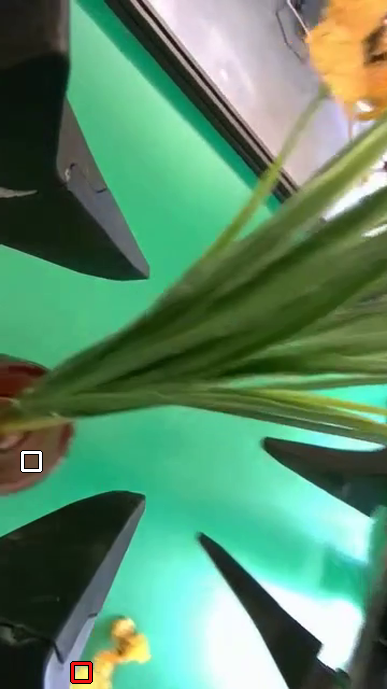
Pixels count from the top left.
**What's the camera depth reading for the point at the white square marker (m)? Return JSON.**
{"value_m": 0.118}

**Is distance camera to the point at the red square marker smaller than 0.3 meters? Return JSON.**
{"value": true}

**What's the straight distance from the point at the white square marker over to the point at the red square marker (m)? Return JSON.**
{"value_m": 0.186}

